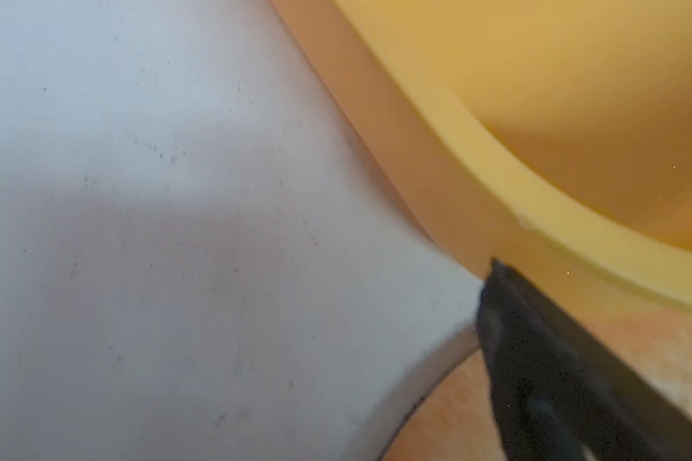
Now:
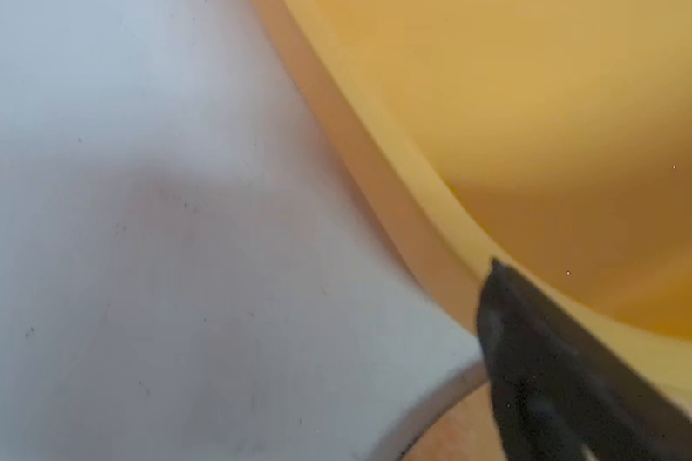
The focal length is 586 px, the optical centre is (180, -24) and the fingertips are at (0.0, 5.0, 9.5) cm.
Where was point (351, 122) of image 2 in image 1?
[364, 61]
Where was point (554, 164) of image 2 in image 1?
[579, 98]
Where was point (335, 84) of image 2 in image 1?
[347, 19]
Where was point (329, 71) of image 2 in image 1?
[338, 5]
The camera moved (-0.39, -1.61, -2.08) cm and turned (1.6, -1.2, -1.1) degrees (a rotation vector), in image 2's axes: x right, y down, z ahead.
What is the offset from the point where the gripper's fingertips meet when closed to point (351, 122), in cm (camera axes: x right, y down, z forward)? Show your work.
Match in image 1: (364, 61)
Lens distortion: small, but non-square pixels can throw off triangulation
Depth: about 14.2 cm
Right of the camera: about 4.1 cm
Down from the camera: about 3.3 cm
From the fingertips = (right, down, depth) - fingertips = (4.1, 3.3, 14.2) - (0.0, 5.0, 9.5) = (4.1, -1.7, 4.7) cm
Would closing now pinch that exact spot? no
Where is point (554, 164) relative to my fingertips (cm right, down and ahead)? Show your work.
Match in image 1: (579, 98)
Lens distortion: small, but non-square pixels can throw off triangulation
Depth: about 19.8 cm
Right of the camera: about 12.7 cm
Down from the camera: about 6.0 cm
From the fingertips = (right, down, depth) - fingertips = (12.7, 6.0, 19.8) - (0.0, 5.0, 9.5) = (12.7, 1.0, 10.3) cm
Would closing now pinch that exact spot? no
